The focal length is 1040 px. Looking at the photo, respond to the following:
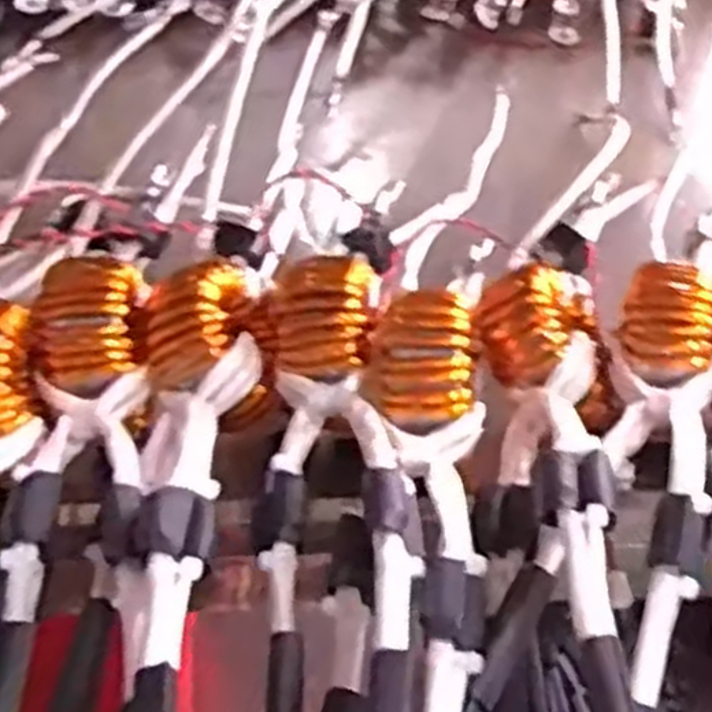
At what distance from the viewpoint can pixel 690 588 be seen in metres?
0.366

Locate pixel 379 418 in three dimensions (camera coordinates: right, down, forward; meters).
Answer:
(0.011, 0.025, 0.426)

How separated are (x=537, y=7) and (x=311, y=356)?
0.566m

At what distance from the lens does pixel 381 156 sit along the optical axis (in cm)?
78.8

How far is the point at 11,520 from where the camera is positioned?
0.425 meters

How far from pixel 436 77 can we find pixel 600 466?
55.4 cm

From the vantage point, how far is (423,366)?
44.0cm

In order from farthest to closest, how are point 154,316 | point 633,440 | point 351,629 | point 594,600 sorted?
point 154,316 > point 633,440 > point 351,629 > point 594,600

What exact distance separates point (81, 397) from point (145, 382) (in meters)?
0.028

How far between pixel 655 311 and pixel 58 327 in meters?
0.262

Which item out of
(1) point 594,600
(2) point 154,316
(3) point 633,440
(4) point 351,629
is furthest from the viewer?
(2) point 154,316

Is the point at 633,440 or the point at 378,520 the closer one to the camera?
the point at 378,520

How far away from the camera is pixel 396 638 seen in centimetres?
34.3

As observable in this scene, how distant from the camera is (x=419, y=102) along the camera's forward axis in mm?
860

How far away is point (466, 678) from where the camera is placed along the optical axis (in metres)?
0.357

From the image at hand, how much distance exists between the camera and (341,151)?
78.9 cm

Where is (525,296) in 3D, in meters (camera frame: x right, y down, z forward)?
(0.077, -0.027, 0.469)

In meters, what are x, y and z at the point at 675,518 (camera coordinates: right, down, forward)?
(0.119, 0.060, 0.373)

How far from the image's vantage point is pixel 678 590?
0.366 meters

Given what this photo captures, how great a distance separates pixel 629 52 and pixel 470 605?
64.3 cm

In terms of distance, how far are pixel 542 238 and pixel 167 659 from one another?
11.50 inches

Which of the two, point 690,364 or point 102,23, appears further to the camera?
point 102,23

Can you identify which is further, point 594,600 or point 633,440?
point 633,440
